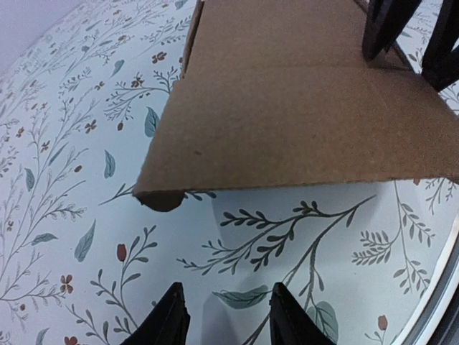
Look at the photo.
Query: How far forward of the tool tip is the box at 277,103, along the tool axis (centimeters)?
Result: 1.9cm
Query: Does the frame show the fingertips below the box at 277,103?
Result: yes
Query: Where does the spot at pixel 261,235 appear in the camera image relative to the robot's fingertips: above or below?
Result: above
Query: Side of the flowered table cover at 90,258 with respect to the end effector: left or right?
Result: left
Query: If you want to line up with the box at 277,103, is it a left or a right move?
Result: right
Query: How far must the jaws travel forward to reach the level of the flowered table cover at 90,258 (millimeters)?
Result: 38mm
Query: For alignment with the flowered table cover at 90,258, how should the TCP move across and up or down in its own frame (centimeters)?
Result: 9.2cm left, 2.6cm down
